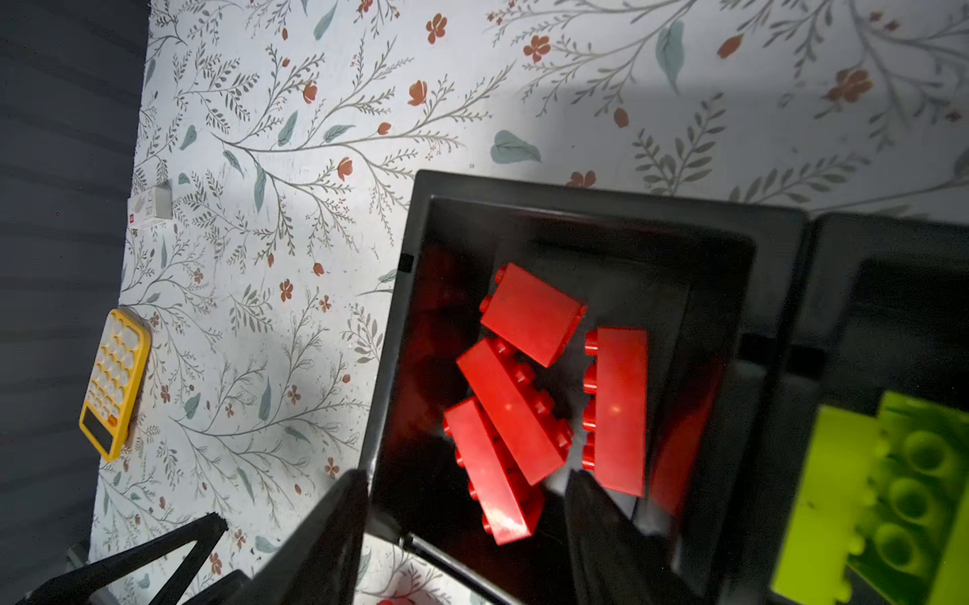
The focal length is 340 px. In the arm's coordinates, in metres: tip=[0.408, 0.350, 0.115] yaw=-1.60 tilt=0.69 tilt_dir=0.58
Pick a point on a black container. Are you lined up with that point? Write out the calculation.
Black container: at (869, 341)
Going straight down, the gripper lands at: (533, 429)
Gap right in the image: about 0.125 m
Gap up in the image: about 0.039 m
Image right, in the arm's axes = (cos(yaw), sin(yaw)) = (cos(-1.60), sin(-1.60)) = (-0.029, -1.000)
Image up, in the arm's axes = (-sin(yaw), cos(yaw)) = (1.000, -0.029)
Move = gap right * image right + gap up * image up = 0.125 * (-0.029, -1.000) + 0.039 * (1.000, -0.029) = (0.035, -0.126) m
New position = tip + move = (0.408, 0.350) + (0.035, -0.126) = (0.443, 0.224) m
Distance to move = sqrt(0.035^2 + (-0.126)^2) = 0.131 m
Lined up (within 0.02 m)? 0.131 >= 0.02, so no
